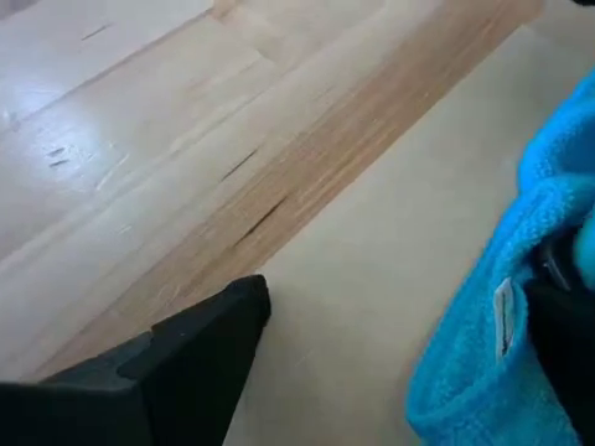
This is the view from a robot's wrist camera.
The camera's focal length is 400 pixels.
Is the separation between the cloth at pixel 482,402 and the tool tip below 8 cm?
yes
